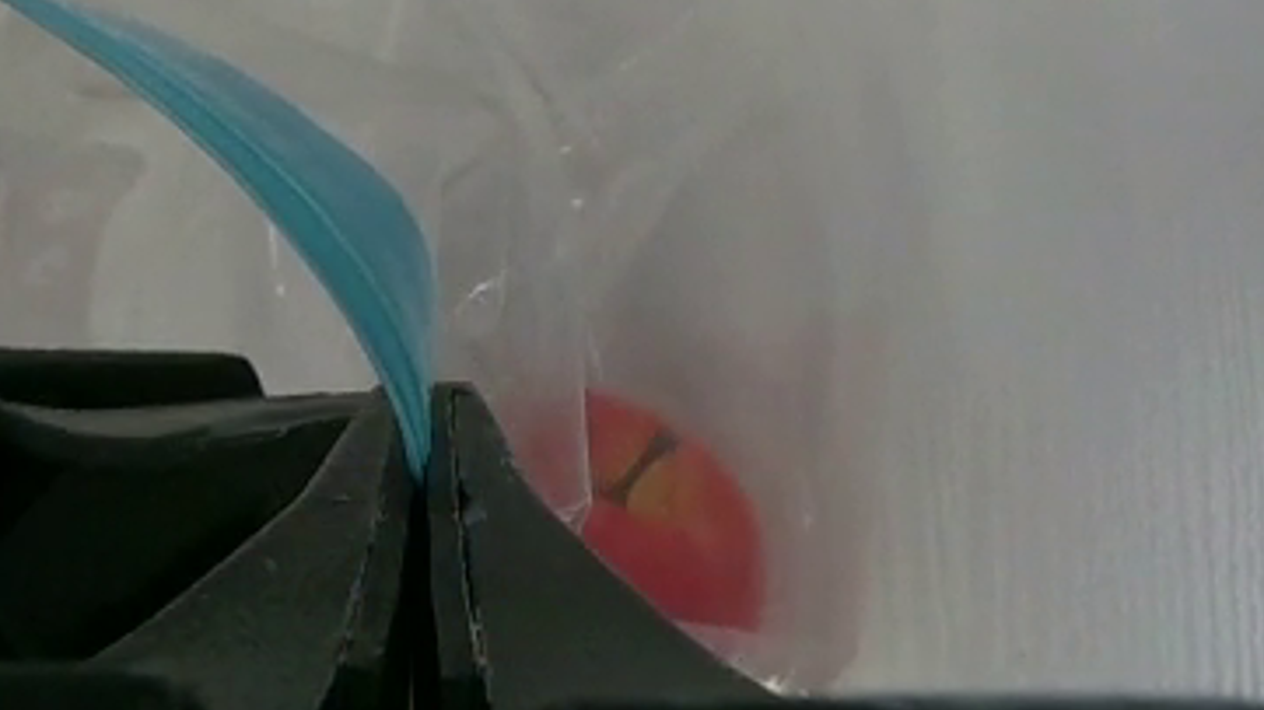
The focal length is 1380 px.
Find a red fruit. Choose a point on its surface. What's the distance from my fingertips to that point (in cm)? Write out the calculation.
Where the fingertips would meet: at (424, 411), depth ~ 14.9 cm
Red fruit: at (674, 526), depth ~ 30.4 cm
Forward = object depth - fingertip depth = 30.4 - 14.9 = 15.5 cm
Right of the fingertips ~ 5.1 cm
Down from the fingertips ~ 4.7 cm
Total distance = sqrt(forward**2 + right**2 + down**2) = sqrt(15.5**2 + 5.1**2 + 4.7**2) = 17.0 cm
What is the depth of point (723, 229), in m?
0.321
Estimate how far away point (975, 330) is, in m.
0.297
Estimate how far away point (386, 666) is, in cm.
7.9
